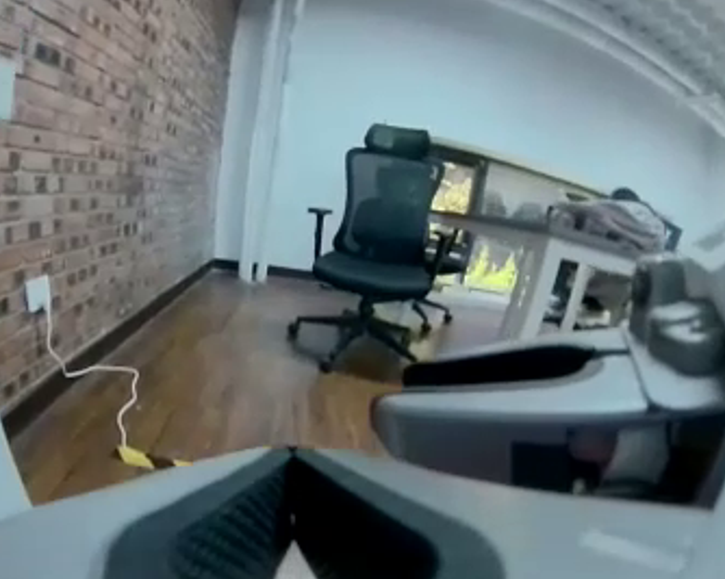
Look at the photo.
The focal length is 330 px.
Question: From where this photo was taken, how far away is the surface at (187, 202)?
Answer: 173 cm.

Question: What's the z-distance of the surface at (391, 176) from the camera?
Answer: 164 cm.

Question: What's the 3D distance the surface at (131, 57) to the surface at (120, 107)?
Answer: 21 cm.

Question: How far into the scene is the surface at (374, 391), counting from the camera?
Answer: 129 cm.

Question: What's the spatial distance between the surface at (391, 176) and the surface at (569, 306)?
Answer: 150 cm.

